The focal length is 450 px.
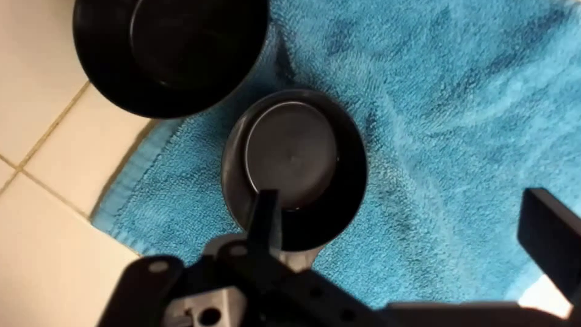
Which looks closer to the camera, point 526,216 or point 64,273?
point 526,216

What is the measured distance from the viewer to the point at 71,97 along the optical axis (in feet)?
0.897

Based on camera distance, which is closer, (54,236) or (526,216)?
(526,216)

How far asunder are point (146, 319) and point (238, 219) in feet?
0.575

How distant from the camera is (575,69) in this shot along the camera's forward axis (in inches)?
10.63

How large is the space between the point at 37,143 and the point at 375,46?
213mm

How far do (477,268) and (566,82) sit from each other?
138 mm

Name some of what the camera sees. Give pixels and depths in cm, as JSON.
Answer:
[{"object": "smaller pot", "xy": [290, 152], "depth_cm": 27.8}, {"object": "larger pot", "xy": [186, 23], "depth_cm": 25.5}]

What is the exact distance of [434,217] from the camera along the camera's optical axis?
0.913ft

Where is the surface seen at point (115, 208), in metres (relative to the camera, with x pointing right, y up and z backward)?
(-0.108, -0.028, -0.287)

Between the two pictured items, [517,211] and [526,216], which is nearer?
[526,216]

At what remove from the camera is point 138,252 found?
297 mm

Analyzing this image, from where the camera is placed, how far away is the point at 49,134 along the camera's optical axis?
279 millimetres

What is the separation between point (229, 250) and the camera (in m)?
0.117

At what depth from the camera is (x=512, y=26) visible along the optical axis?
0.870 ft

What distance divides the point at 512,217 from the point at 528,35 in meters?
0.122

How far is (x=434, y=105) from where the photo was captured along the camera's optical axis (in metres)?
0.279

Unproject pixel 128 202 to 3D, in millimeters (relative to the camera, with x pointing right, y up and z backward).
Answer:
(-100, -24, -286)
